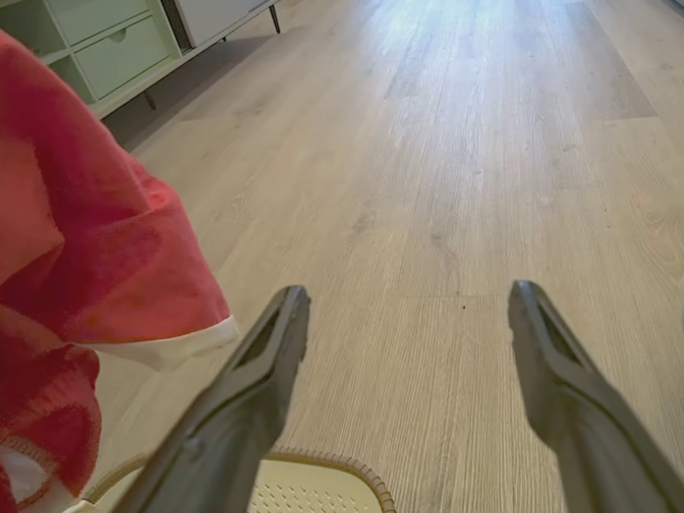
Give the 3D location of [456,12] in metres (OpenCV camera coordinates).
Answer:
(0.539, -1.154, 2.252)

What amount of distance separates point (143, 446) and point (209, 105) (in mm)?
1414

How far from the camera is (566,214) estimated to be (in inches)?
35.14

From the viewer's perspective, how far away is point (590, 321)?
69.2 centimetres

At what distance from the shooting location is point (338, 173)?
4.050ft

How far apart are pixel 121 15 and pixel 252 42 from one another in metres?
1.113

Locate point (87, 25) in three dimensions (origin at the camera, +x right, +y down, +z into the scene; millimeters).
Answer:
(-715, -651, 1452)

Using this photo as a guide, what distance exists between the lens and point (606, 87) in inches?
50.29

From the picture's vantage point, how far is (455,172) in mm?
1111

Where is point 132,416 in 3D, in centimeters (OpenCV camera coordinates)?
(-30.1, 23.2, 79.2)

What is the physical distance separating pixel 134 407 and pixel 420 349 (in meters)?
0.433

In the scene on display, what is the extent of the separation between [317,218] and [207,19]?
4.187 feet

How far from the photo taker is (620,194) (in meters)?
0.896

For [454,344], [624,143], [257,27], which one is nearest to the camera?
[454,344]

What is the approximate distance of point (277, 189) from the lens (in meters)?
1.245

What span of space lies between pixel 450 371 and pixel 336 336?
19.5 cm

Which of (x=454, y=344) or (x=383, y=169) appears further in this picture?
(x=383, y=169)

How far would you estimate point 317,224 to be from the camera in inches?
42.28

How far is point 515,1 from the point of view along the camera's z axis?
7.208 feet

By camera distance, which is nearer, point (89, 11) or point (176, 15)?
point (89, 11)

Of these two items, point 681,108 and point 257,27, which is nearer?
point 681,108

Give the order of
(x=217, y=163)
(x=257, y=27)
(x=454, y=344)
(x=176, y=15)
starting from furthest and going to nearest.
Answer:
(x=257, y=27) → (x=176, y=15) → (x=217, y=163) → (x=454, y=344)

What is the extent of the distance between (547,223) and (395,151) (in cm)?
49.4
